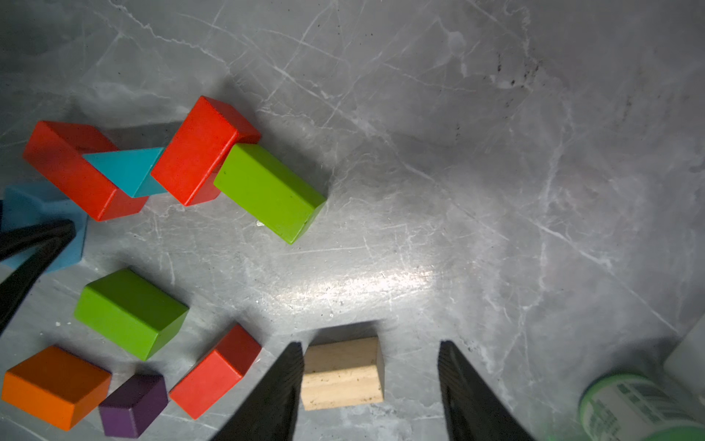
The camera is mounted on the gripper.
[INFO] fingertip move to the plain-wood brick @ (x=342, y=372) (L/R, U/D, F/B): 1.3 centimetres to the left, then 8.3 centimetres down, then 4.8 centimetres forward
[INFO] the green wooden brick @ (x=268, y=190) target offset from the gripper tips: 5.6 centimetres to the left, then 3.4 centimetres up, then 7.8 centimetres forward
